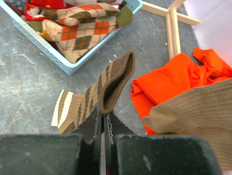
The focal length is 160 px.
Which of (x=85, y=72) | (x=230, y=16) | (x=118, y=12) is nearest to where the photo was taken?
(x=118, y=12)

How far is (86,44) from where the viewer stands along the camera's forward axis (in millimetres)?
339

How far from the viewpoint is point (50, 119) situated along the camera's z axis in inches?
13.69

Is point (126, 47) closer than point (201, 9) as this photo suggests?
Yes

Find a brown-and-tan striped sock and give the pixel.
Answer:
[97, 95]

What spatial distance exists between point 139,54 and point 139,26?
102 mm

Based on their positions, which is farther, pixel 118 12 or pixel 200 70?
pixel 200 70

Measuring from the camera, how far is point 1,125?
12.16 inches

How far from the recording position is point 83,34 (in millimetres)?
338

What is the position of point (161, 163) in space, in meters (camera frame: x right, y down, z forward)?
(0.009, 0.015, 0.031)

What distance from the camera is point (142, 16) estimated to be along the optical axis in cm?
54.4

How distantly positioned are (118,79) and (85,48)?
0.238 metres

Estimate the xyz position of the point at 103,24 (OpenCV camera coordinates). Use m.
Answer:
(-0.027, -0.138, 0.346)

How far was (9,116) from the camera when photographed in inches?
12.55

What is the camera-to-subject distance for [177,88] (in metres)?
0.451

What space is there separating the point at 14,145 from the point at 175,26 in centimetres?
57.9

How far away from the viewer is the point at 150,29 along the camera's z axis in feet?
1.773

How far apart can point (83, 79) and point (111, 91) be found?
0.961 ft
